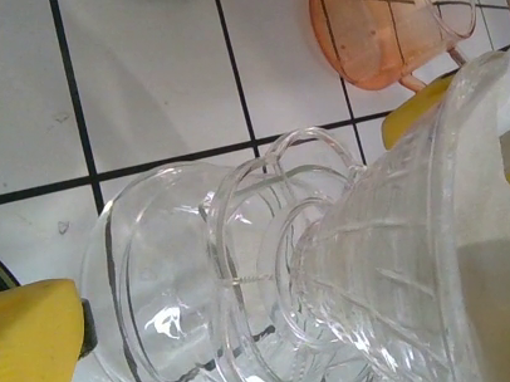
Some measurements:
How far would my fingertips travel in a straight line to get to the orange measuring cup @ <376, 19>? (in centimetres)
34.1
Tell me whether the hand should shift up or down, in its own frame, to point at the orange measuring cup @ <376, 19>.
down
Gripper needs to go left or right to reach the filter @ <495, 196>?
right
